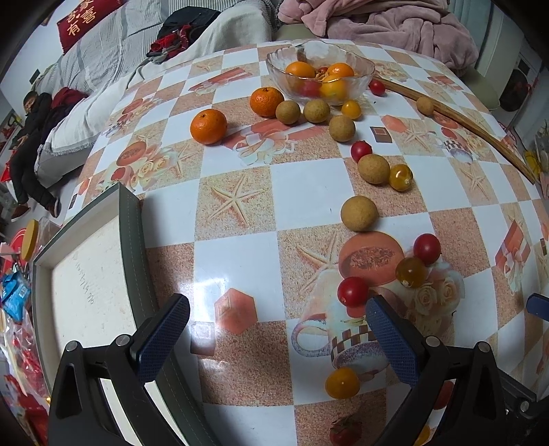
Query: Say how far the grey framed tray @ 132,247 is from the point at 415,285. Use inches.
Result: 8.2
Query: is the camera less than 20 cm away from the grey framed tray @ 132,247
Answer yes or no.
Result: yes
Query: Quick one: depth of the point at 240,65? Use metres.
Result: 0.271
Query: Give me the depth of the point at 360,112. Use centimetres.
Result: 18.4
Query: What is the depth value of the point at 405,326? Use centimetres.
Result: 7.3
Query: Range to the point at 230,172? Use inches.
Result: 7.1
